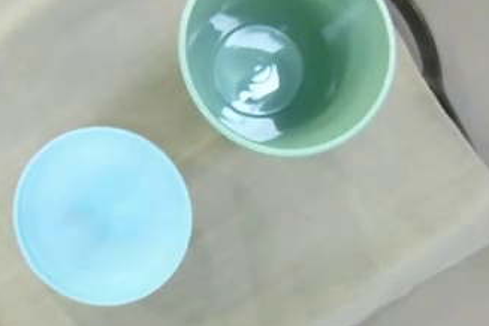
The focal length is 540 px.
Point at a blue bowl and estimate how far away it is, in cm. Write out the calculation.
Location: (103, 214)
Opposite edges: (103, 127), (103, 305)
Size in the image = 305 − 127 = 178 px
Real size ≈ 11.2 cm
Distance = focal length × real size / size in the image = 540 × 11.2 / 178 = 34.0 cm
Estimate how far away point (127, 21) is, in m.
0.337
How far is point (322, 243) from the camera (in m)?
0.377
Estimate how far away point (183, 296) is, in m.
0.381
